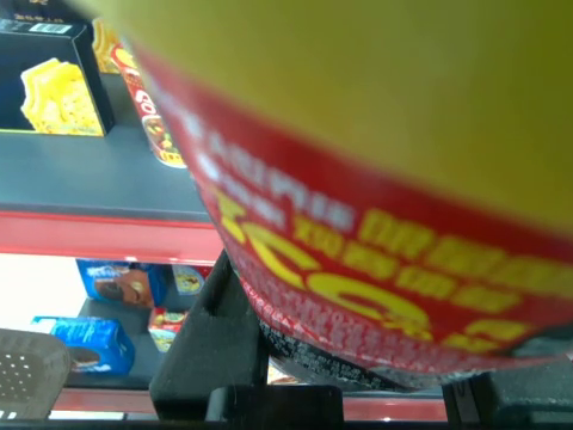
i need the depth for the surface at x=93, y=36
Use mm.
475 mm.

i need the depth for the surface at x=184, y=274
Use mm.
679 mm.

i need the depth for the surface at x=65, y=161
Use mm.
391 mm.

